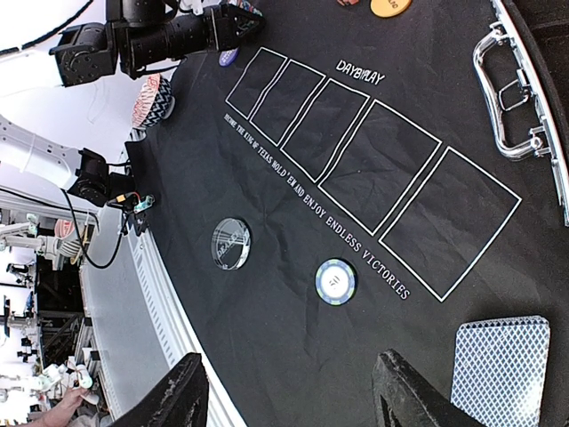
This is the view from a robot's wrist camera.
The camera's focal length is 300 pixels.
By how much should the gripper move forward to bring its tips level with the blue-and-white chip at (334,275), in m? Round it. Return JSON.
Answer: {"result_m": 0.15}
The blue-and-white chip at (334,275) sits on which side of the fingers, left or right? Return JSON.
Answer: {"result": "right"}
